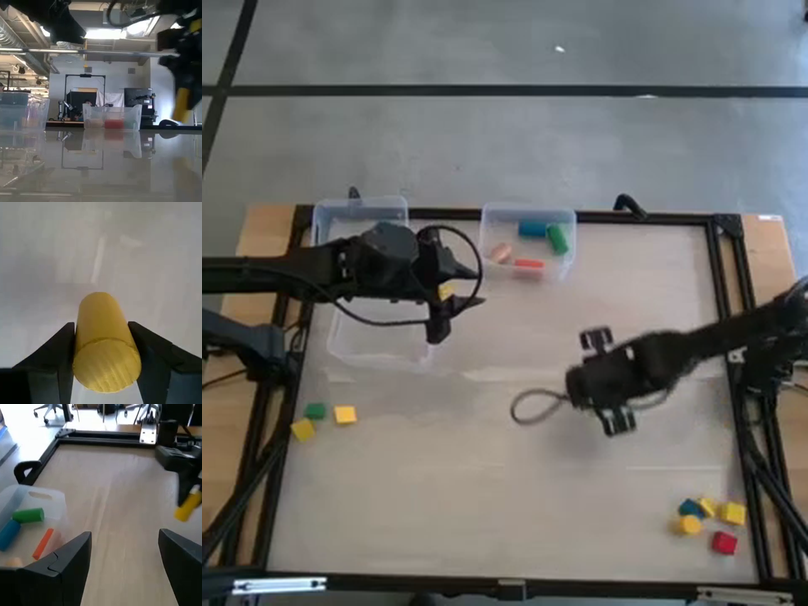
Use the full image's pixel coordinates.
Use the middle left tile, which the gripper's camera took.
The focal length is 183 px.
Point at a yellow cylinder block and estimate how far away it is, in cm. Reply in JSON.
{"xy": [104, 342], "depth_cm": 8.1}
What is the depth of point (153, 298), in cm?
18.9
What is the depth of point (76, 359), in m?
0.083
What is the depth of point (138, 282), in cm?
18.2
